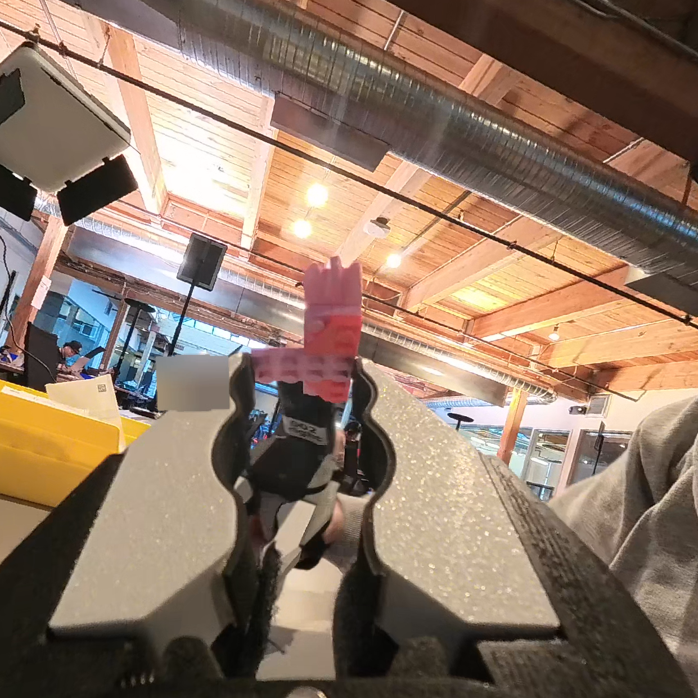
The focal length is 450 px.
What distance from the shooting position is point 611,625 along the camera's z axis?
0.062 meters

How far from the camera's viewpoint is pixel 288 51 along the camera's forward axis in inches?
95.70

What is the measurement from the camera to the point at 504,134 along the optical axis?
8.992 ft

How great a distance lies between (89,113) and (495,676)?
39.73 inches

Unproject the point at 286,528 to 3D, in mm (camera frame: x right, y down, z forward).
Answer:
(-47, 134, 311)

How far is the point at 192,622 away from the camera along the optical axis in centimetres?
5.9

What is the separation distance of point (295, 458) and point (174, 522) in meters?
0.305

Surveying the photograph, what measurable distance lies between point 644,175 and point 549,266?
1.719 metres

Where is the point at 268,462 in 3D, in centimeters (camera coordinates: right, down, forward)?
(-7.0, 9.8, 36.2)

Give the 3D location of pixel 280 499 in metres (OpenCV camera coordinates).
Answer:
(-0.057, 0.125, 0.349)

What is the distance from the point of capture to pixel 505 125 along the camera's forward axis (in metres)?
2.742

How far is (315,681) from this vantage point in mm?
48

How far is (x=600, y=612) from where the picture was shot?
64 mm

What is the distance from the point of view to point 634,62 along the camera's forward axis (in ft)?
8.138

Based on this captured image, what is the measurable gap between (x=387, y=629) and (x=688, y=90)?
10.514ft

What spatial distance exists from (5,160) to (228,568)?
3.759 ft

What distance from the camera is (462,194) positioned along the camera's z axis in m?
4.393
